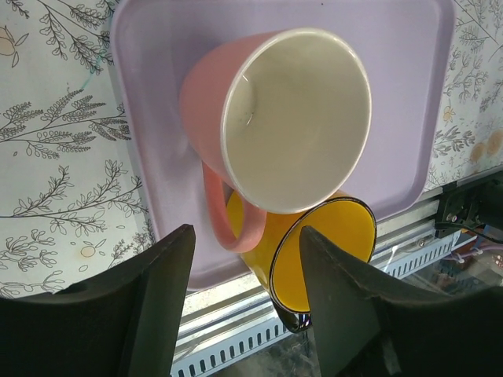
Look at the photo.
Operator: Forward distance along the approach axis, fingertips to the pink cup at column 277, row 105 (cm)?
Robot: 9.3 centimetres
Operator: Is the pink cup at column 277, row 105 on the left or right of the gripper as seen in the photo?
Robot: Right
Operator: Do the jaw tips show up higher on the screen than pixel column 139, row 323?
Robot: Yes
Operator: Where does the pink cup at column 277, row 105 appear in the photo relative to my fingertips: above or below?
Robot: Above
